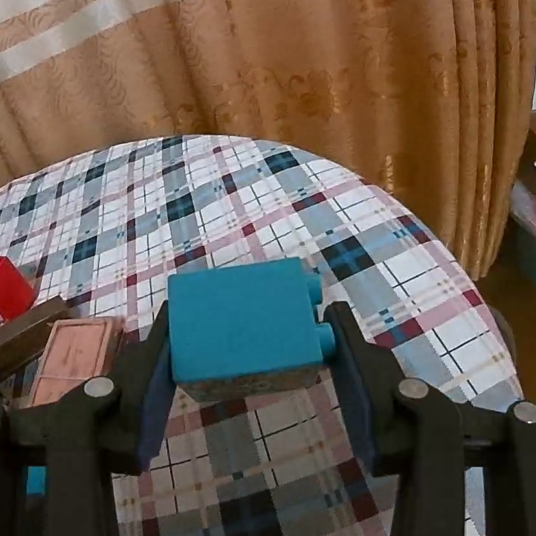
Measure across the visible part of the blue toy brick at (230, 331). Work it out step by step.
Real size ~ 3.8 cm
Edge pixels: (170, 339), (316, 320)
Size in pixels = sqrt((316 - 170)**2 + (339 - 320)**2) = 147 px
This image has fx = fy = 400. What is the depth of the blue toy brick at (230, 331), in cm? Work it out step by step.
Distance = focal length * real size / size in pixels = 400 * 3.8 / 147 = 10.3 cm
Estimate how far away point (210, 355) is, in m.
0.095
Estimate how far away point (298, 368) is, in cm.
9.3
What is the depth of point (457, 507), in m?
0.043
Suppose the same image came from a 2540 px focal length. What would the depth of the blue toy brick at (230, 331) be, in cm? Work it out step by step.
Distance = focal length * real size / size in pixels = 2540 * 3.8 / 147 = 65.7 cm
